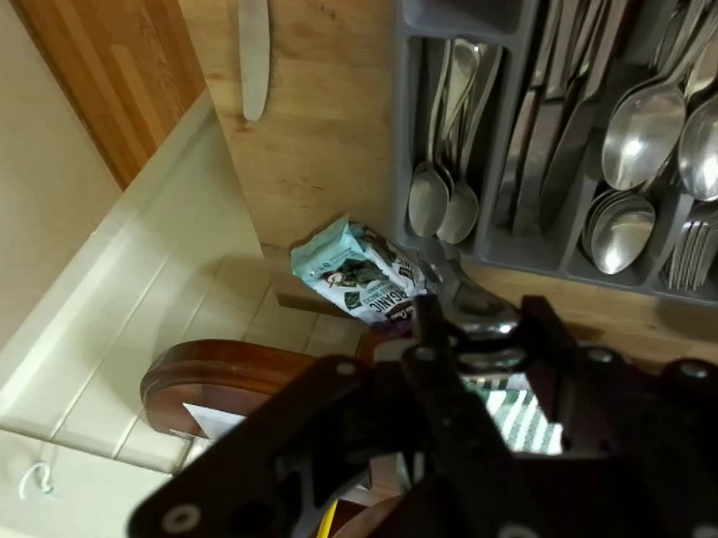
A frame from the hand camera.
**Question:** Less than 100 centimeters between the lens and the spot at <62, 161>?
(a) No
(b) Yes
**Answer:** a

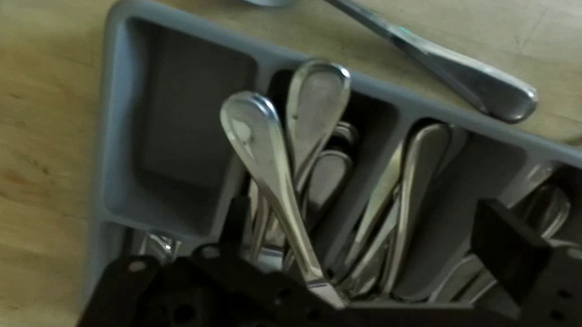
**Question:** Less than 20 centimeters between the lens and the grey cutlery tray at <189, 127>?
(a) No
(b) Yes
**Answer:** a

